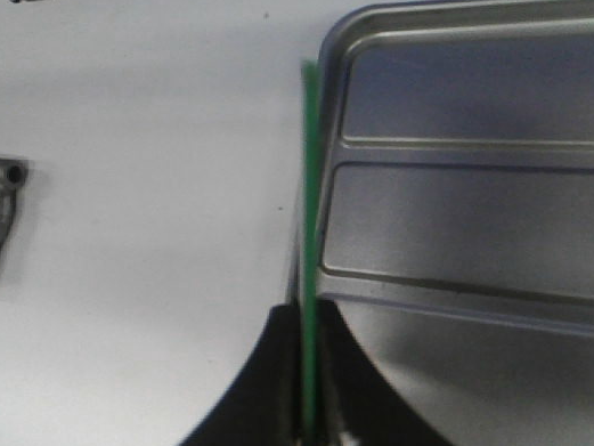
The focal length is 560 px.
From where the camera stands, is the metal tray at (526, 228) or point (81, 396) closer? the metal tray at (526, 228)
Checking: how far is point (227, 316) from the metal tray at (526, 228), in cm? 10 cm
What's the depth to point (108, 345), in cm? 21 cm
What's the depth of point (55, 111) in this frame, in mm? 247 mm
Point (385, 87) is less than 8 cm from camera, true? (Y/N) N
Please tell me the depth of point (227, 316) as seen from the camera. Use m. 0.19 m
